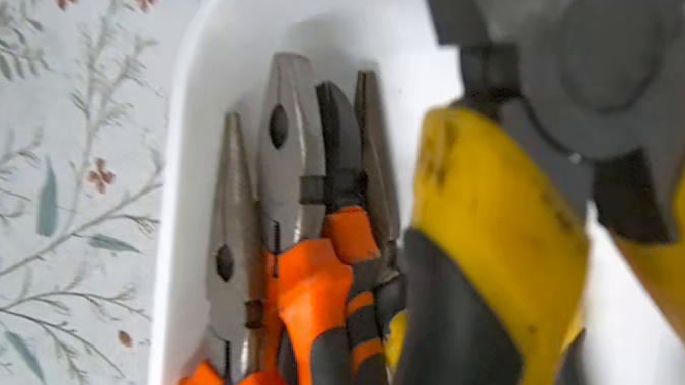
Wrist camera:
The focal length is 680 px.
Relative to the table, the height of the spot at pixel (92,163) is 0cm.
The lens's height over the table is 23cm.
